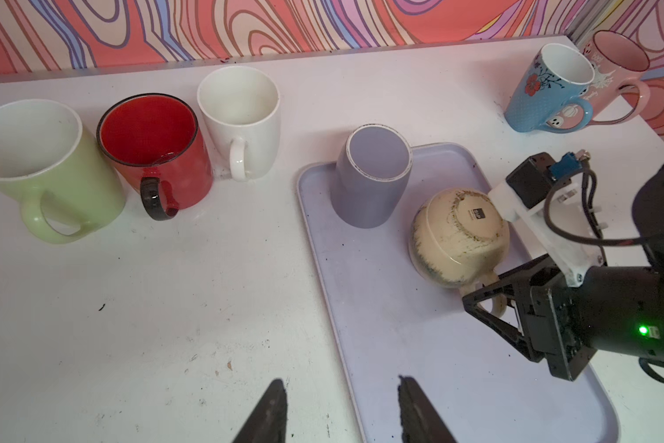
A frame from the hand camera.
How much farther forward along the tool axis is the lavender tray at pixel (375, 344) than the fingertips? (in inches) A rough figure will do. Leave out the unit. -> 7
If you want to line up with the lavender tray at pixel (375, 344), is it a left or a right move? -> right
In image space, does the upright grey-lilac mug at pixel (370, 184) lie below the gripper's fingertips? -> nope
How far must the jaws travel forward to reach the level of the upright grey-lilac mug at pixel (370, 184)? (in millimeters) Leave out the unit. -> 228
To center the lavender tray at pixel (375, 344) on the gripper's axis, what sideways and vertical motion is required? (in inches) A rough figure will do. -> right: 1, down: 6
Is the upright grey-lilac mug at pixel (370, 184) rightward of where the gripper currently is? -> yep
